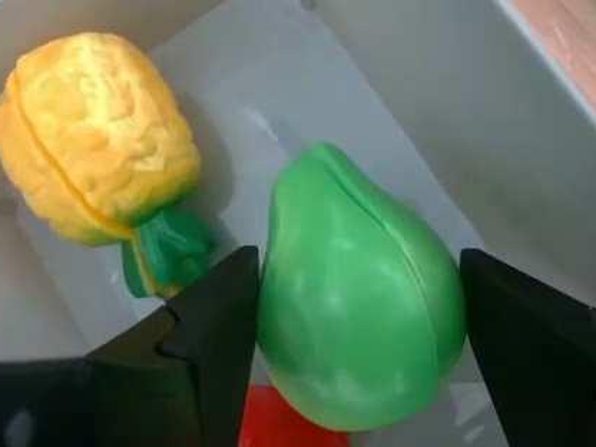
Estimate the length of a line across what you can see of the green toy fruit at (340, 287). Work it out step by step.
Actual size ~ 4.2 cm
Edges: (262, 278), (462, 303)
Size in the image = sqrt((462 - 262)**2 + (303 - 278)**2) = 202 px
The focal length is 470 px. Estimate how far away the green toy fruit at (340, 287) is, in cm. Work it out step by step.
Distance from the camera = focal length * actual size / size in the image = 470 * 4.2 / 202 = 9.8 cm
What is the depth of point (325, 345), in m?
0.090
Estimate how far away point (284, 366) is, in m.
0.094
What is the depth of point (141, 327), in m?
0.069
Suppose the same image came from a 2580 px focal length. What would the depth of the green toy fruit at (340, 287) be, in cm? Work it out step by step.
Distance from the camera = focal length * actual size / size in the image = 2580 * 4.2 / 202 = 53.6 cm
